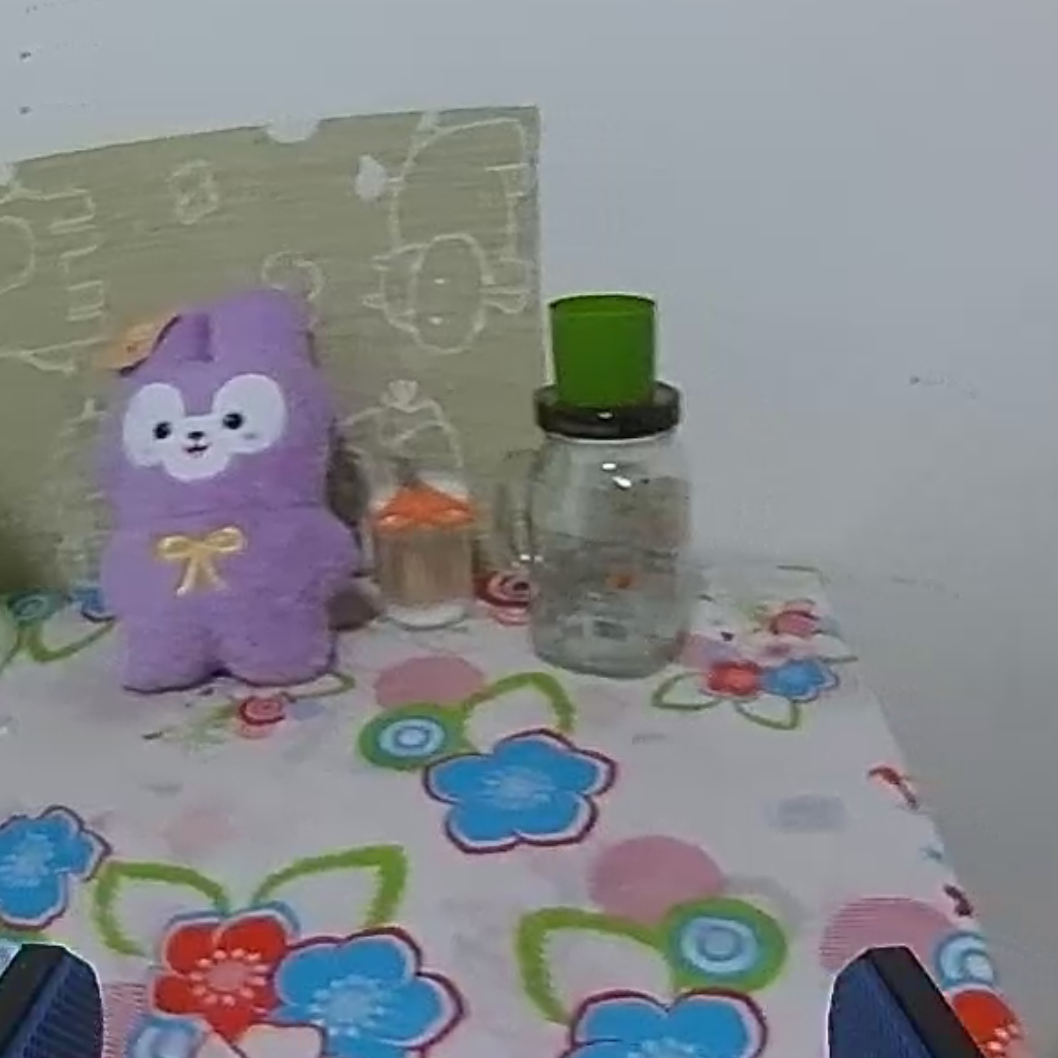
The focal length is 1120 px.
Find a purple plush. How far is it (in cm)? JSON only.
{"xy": [223, 566], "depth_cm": 56.2}
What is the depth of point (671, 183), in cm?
58.6
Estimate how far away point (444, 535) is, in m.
0.611
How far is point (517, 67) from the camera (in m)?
0.558
